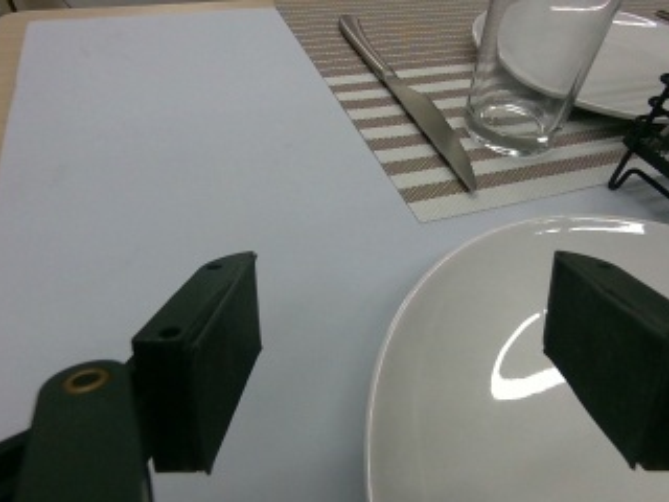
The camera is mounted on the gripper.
Tell me whether the surface at (297, 310) is closer to the camera than the surface at (580, 480).
No.
How far does the surface at (540, 116) lie from the point of view of this shot? Measure in centimeters. Leave out the unit.
23.3
Find the depth of the surface at (93, 270). Measure in centimeters. Leave out the unit.
18.9
Given the surface at (105, 172) and the surface at (423, 446), return the one farther from the camera.
surface at (105, 172)
Depth reading at the surface at (559, 444)? Measure in centimeters. Leave out the unit.
13.9
Tell me how far it is between the surface at (93, 270) and the surface at (297, 310). Measure in centimeters. Leave out the unit.
8.5
